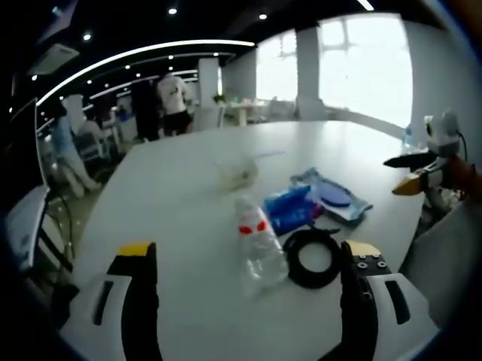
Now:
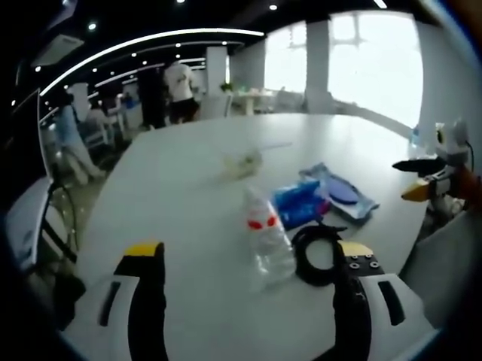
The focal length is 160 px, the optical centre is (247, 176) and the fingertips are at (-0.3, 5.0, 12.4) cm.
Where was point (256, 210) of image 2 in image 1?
[246, 216]
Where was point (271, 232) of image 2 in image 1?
[262, 237]
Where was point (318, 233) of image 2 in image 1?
[310, 237]
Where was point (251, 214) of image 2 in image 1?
[241, 220]
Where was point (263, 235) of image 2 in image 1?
[254, 240]
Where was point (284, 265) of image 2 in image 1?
[276, 269]
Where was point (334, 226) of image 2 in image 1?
[326, 228]
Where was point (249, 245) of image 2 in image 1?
[241, 251]
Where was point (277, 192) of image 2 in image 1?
[268, 199]
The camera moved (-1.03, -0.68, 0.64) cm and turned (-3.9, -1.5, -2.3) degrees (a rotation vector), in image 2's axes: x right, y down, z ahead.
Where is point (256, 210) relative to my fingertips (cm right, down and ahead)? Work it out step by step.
Same point in image 1: (246, 216)
Lens distortion: small
With the camera's turn undone = (246, 216) rotated by (3.9, 1.5, 2.3) degrees = (249, 205)
Disparity in x = 249 − 256 = -7 px, too small to triangulate
Depth ≈ 24.5 cm
Right of the camera ≈ 1.4 cm
Down from the camera ≈ 5.4 cm
From the fingertips = (right, down, depth) − fingertips = (1.4, 5.4, 24.5) − (-0.3, 5.0, 12.4) = (1.7, 0.4, 12.1) cm
Would the fingertips close on that exact spot? no
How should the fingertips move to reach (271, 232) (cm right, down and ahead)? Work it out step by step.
Same point in image 1: (262, 237)
Lens distortion: small
With the camera's turn undone = (262, 237) rotated by (3.9, 1.5, 2.3) degrees = (264, 226)
Disparity in x = 264 − 271 = -7 px, too small to triangulate
Depth ≈ 21.1 cm
Right of the camera ≈ 3.3 cm
Down from the camera ≈ 7.8 cm
From the fingertips = (right, down, depth) − fingertips = (3.3, 7.8, 21.1) − (-0.3, 5.0, 12.4) = (3.6, 2.8, 8.7) cm
Would the fingertips close on that exact spot? no
